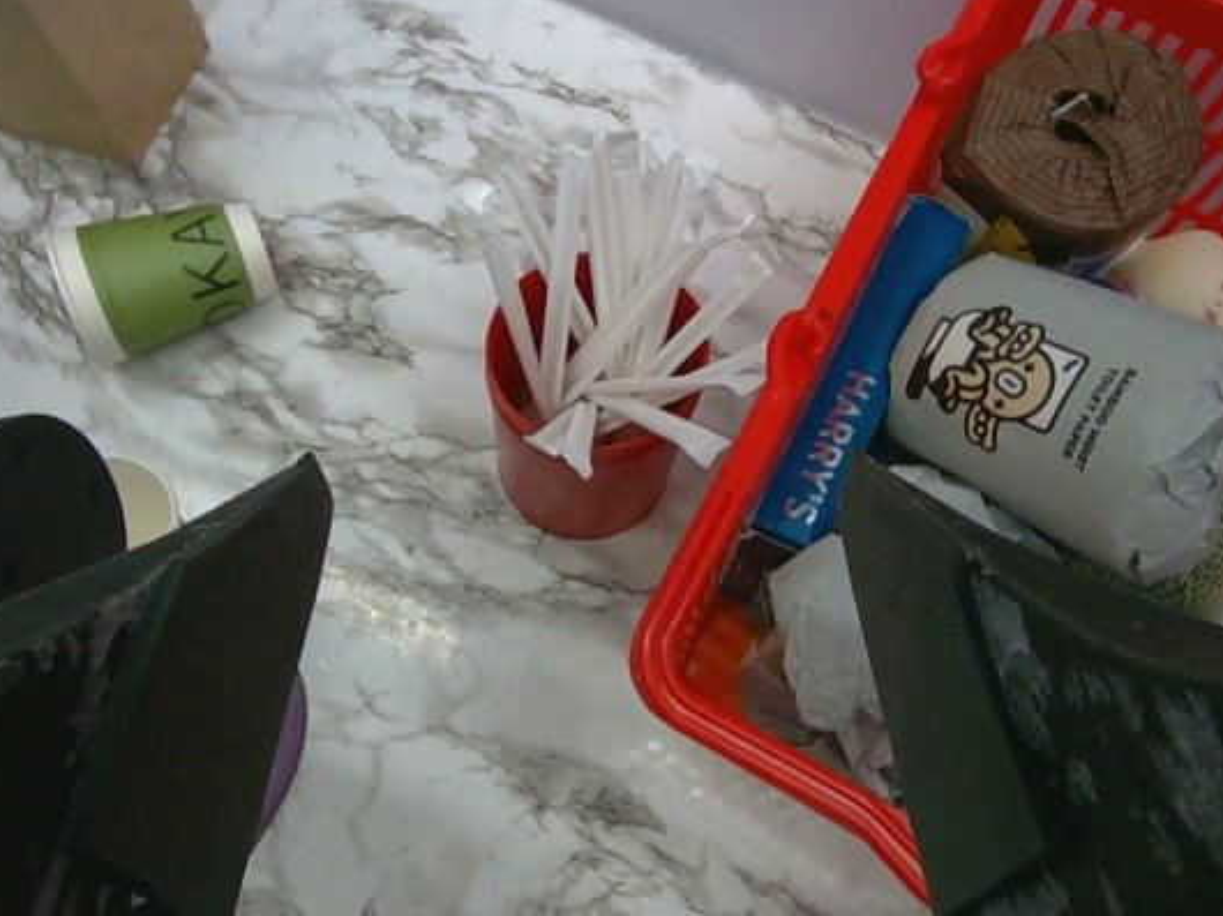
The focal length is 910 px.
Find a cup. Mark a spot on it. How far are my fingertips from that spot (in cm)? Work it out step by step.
Where the fingertips would meet: at (580, 487), depth ≈ 14.9 cm
Cup: at (141, 280), depth ≈ 51.2 cm
Forward = object depth - fingertip depth = 51.2 - 14.9 = 36.3 cm
Right of the fingertips ≈ -26.5 cm
Down from the fingertips ≈ -6.9 cm
Straight-line distance = √(forward² + right² + down²) = √(36.3² + (-26.5)² + (-6.9)²) = 45.5 cm
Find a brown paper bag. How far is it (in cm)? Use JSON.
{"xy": [35, 14], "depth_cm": 49.8}
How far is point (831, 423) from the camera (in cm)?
38.2
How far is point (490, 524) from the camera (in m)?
0.54
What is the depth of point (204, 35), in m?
0.66
